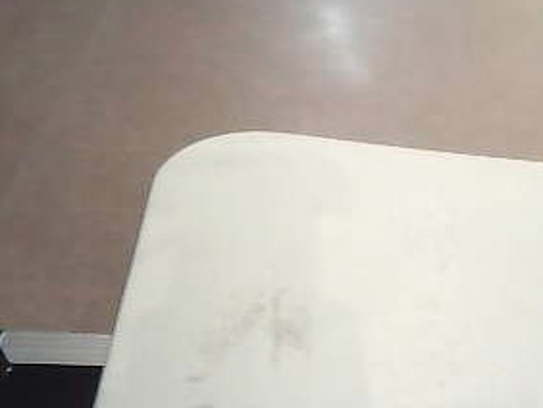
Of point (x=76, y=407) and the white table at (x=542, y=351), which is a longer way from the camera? I think point (x=76, y=407).
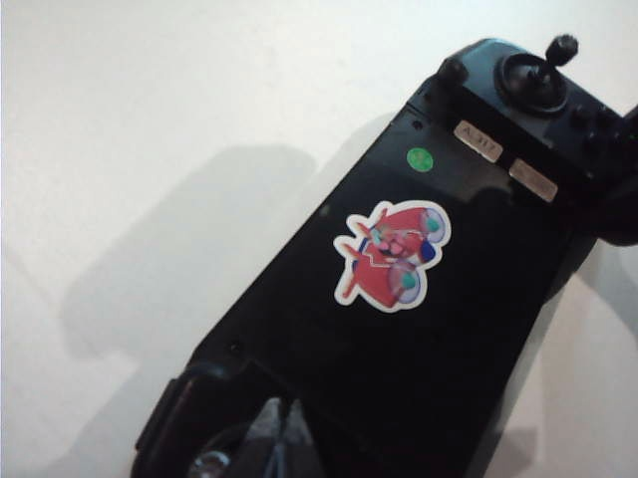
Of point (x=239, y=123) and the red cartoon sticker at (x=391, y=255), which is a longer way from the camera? I think point (x=239, y=123).
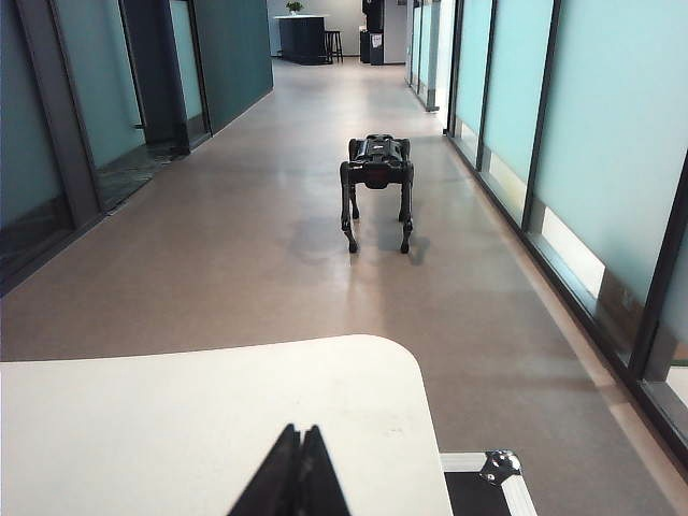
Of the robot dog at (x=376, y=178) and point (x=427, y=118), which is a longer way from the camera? I think point (x=427, y=118).
